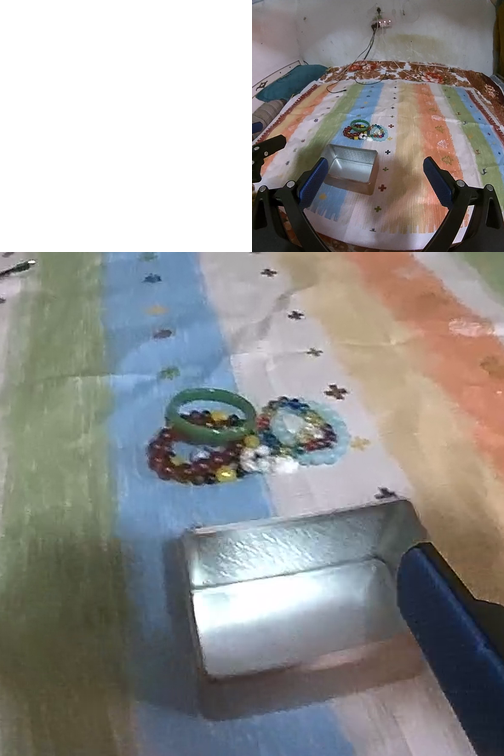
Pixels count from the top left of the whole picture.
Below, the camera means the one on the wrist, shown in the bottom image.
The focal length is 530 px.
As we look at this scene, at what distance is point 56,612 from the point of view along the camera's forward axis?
311mm

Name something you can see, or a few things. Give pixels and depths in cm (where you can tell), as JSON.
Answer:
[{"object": "striped cloth", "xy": [474, 372], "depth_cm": 47.7}, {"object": "green bangle", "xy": [210, 412]}, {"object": "pale blue bead bracelet", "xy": [304, 431]}, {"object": "dark red bead bracelet", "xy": [189, 459]}]

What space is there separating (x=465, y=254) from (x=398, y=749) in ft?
2.14

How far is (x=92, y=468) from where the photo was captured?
388 mm

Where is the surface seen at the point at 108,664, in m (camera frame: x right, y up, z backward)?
(-0.082, -0.099, -0.295)

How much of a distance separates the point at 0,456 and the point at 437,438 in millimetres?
360

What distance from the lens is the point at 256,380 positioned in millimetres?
453

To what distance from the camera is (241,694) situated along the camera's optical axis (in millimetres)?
255

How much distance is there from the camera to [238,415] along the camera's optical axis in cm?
43.1

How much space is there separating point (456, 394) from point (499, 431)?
0.06 m

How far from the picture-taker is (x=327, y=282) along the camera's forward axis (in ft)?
1.81

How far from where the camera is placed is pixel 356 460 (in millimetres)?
406

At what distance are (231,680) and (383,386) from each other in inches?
12.25

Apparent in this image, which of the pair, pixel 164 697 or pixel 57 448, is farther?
pixel 57 448

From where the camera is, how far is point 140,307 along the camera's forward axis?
519mm

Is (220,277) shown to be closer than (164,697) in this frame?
No

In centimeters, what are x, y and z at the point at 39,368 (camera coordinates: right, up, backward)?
(-20.0, 12.5, -45.4)

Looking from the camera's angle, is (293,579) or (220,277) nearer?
(293,579)
